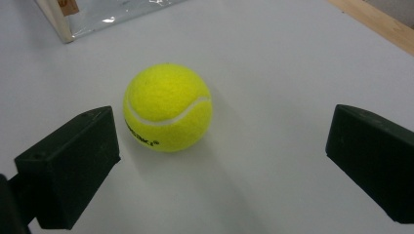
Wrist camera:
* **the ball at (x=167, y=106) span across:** 6 cm
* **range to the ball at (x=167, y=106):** 13 cm
